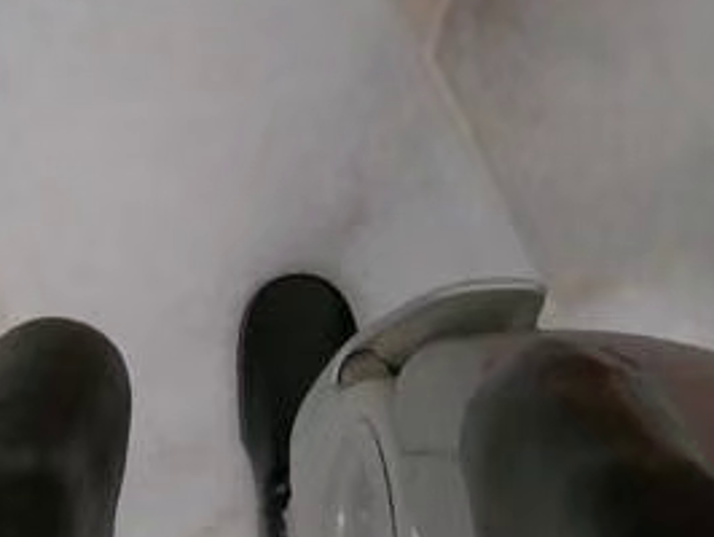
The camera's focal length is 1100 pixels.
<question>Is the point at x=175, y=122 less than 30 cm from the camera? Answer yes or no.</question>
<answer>No</answer>
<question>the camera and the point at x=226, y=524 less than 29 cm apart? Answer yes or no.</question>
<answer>No</answer>
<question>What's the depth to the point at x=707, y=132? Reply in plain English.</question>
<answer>It's roughly 68.1 cm from the lens.</answer>
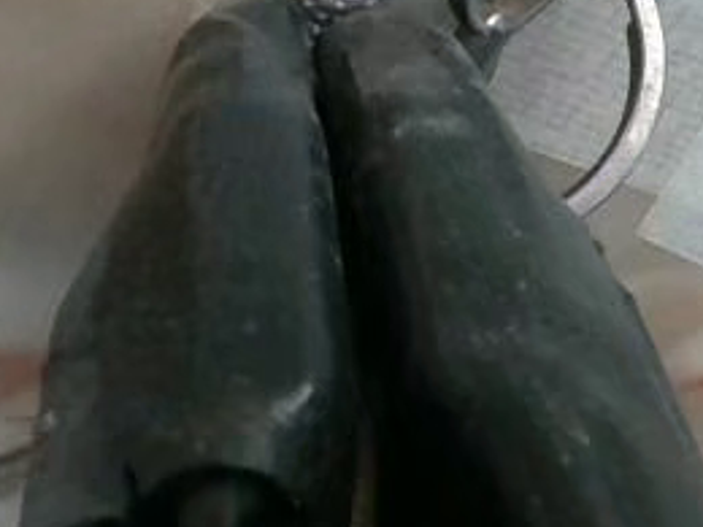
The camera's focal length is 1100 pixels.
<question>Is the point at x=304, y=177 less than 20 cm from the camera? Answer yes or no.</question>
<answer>Yes</answer>
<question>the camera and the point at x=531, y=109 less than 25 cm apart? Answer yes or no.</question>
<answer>Yes</answer>
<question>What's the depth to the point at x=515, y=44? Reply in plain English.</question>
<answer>It's roughly 11.7 cm from the lens.</answer>
